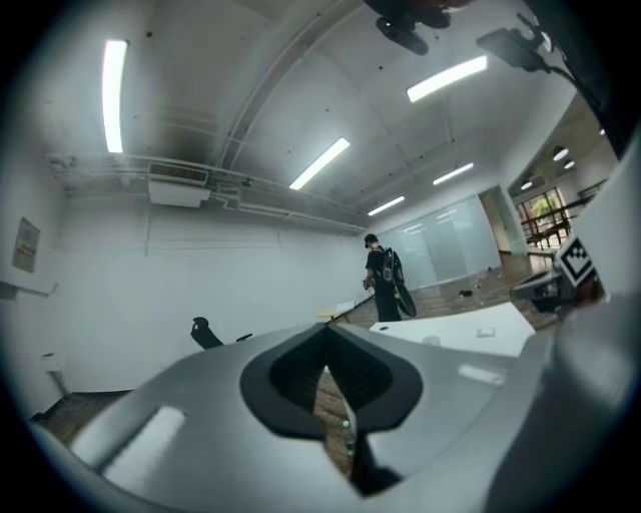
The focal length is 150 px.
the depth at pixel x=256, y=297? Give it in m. 2.54 m
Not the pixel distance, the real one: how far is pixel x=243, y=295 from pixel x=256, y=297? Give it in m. 0.24 m
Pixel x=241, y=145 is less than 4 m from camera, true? yes
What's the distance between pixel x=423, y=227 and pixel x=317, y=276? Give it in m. 3.67 m
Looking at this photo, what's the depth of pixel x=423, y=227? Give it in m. 4.36 m
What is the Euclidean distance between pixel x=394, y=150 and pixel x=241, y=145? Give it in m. 3.22 m
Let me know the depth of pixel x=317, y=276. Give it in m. 3.77 m
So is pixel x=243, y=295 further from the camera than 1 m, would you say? yes
